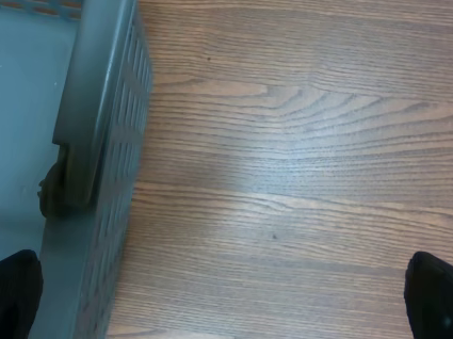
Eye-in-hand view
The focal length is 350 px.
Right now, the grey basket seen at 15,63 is 39.4 centimetres from the gripper tips.
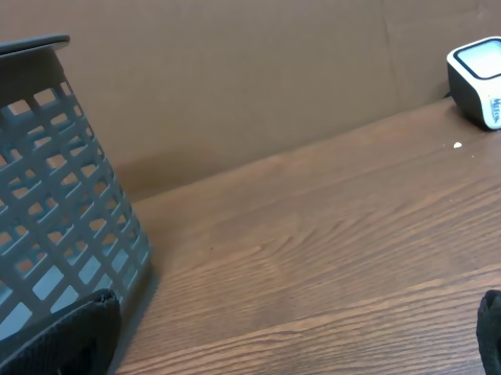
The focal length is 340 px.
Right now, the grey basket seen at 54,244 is 25.9 centimetres from the gripper tips.
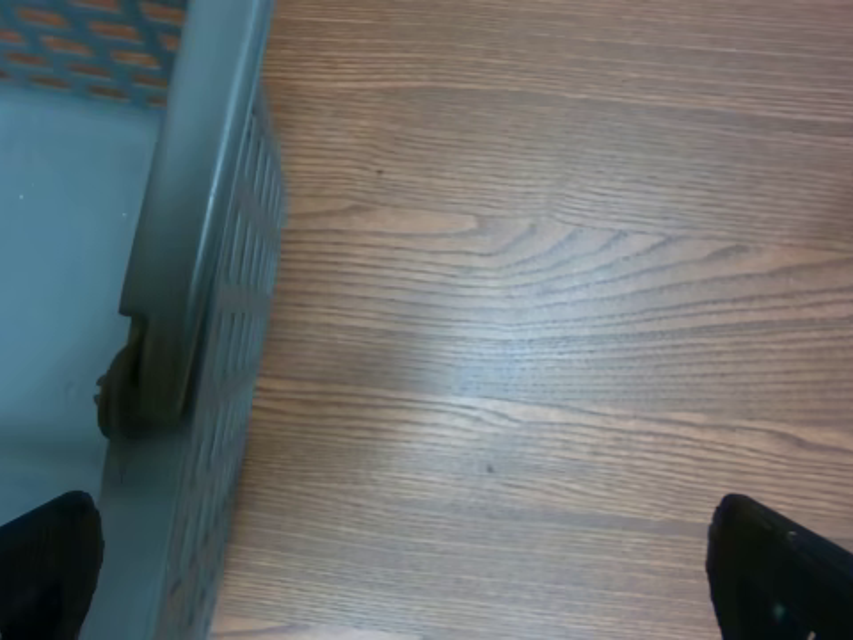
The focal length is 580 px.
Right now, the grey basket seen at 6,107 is 43.0 centimetres from the gripper tips.
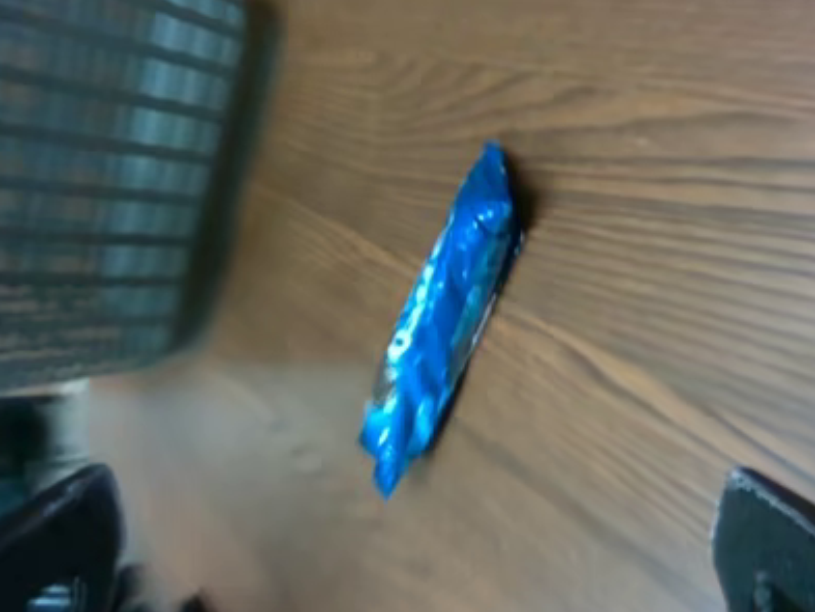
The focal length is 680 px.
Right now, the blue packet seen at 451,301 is 24.9 centimetres from the gripper tips.
